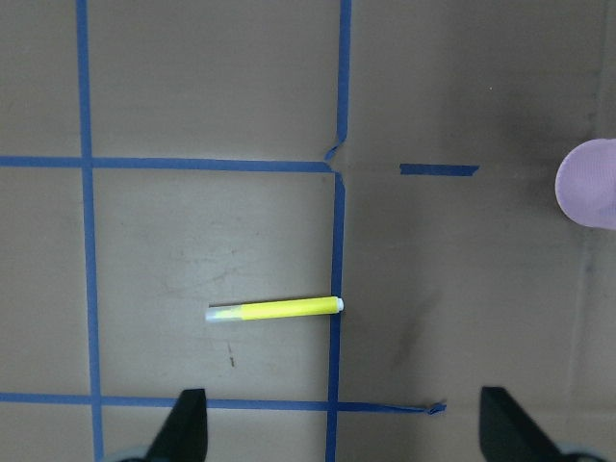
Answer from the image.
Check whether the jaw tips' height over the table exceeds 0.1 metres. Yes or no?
yes
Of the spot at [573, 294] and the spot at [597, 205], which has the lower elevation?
spot at [573, 294]
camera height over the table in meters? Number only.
0.423
